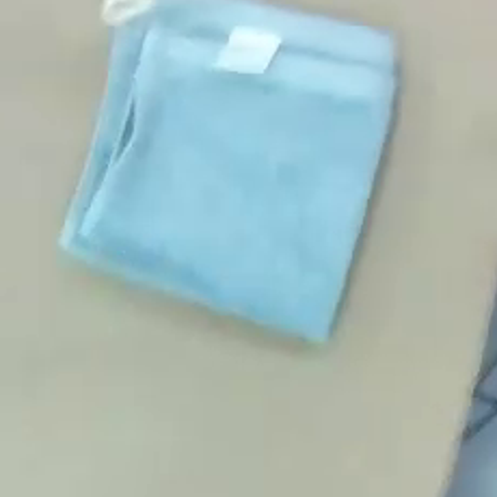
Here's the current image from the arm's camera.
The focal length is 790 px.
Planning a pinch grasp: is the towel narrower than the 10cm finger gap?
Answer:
no
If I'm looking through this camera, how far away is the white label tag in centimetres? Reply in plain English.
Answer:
Its depth is about 46.1cm.
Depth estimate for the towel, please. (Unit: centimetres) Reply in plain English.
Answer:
It's 46.1cm away.
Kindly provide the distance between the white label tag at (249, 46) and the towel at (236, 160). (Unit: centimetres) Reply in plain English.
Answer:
It comes to 7.4cm.
